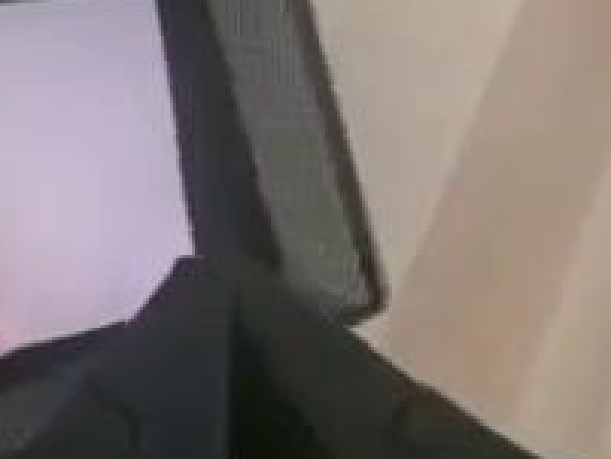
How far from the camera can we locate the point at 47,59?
0.211m

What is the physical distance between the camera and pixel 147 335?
0.268 ft

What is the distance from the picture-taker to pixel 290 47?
0.203m

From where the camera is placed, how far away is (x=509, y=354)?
29.6 centimetres

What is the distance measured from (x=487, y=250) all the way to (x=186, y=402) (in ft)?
0.737

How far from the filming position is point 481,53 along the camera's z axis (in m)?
0.281

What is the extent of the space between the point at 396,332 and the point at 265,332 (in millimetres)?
196

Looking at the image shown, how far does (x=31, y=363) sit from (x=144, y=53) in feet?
0.243

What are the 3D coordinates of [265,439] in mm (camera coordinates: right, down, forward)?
(-3, 16, 80)

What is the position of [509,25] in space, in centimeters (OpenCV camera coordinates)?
(5.5, -5.7, 28.4)

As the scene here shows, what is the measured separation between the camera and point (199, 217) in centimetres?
23.4

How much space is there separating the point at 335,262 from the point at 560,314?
11.1cm

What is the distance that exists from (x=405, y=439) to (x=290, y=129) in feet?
0.495

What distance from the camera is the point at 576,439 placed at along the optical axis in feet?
1.019

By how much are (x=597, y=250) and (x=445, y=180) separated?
57mm

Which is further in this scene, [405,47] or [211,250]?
[405,47]

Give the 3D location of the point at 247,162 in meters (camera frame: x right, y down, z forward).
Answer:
(-0.014, -0.016, 0.235)

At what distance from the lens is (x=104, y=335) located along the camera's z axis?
8.83 inches

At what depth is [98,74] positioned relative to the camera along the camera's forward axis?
21.7 cm

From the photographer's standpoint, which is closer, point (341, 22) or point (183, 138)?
point (183, 138)
